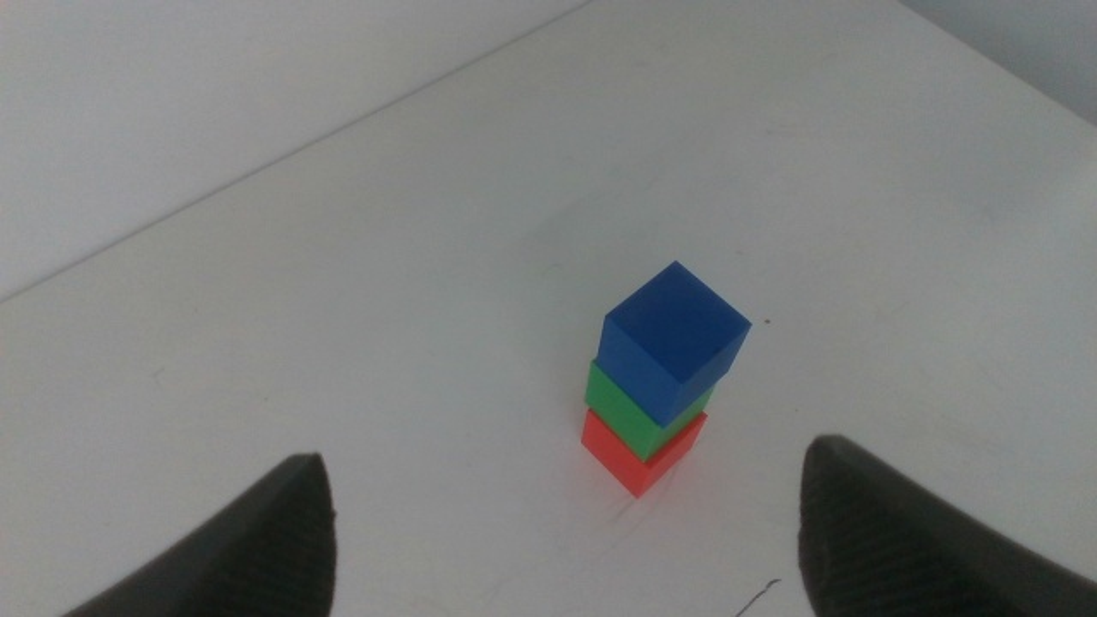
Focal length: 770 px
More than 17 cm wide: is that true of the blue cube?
no

